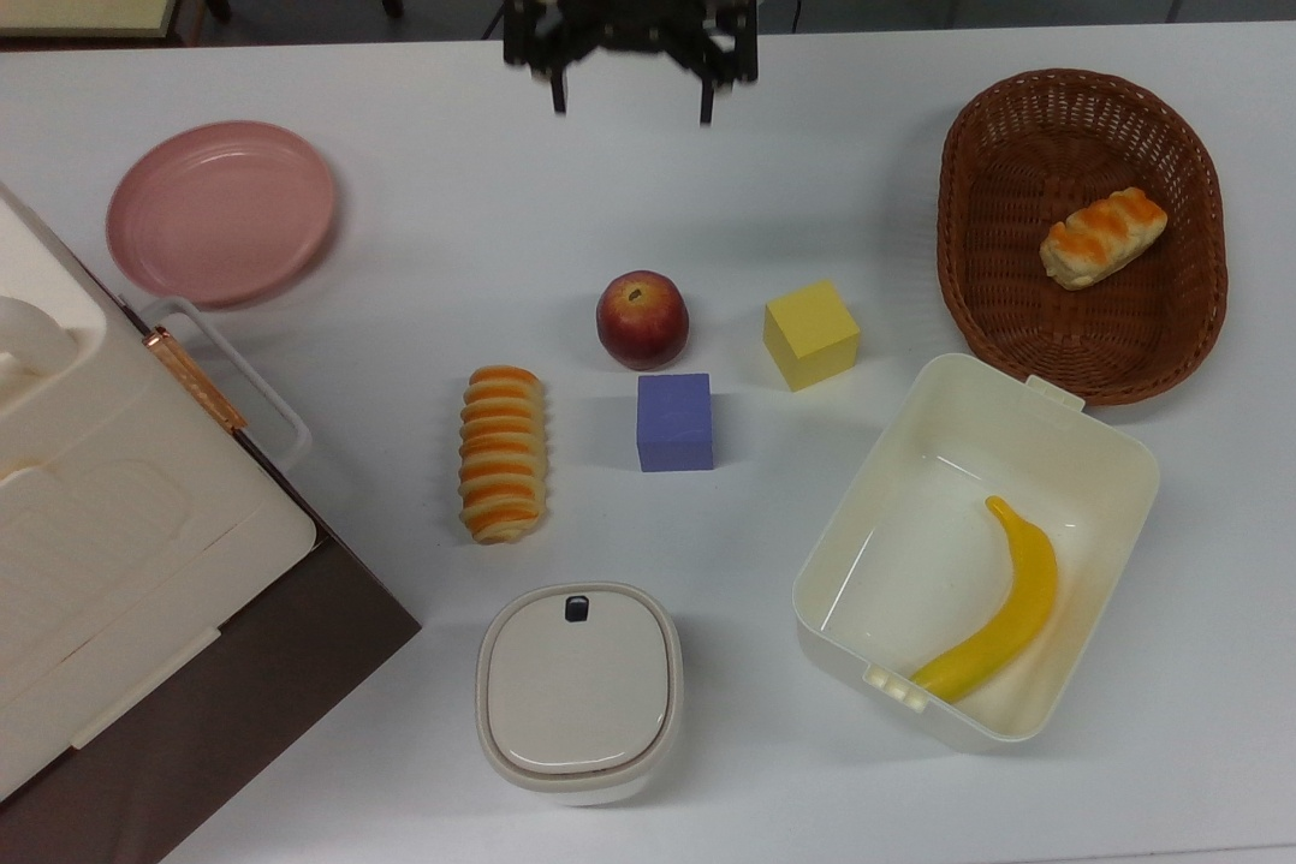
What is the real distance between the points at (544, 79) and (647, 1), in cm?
12.3
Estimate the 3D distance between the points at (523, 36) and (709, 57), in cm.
11.2
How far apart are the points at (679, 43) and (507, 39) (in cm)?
9.9
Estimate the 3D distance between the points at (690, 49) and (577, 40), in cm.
6.5
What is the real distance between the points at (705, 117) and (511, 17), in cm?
13.7
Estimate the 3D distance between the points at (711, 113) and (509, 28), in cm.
13.8
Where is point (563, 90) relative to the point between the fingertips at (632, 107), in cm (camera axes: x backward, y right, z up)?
2.4, -4.0, 0.3
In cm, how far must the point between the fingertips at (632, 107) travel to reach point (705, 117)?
4.8
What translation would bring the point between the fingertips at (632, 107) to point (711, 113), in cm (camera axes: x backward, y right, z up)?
0.4, 5.1, -0.5
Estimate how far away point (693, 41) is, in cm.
63.6
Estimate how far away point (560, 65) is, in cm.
63.7
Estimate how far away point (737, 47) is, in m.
0.623
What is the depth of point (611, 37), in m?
0.606
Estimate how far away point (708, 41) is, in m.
0.647
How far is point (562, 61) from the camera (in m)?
0.634
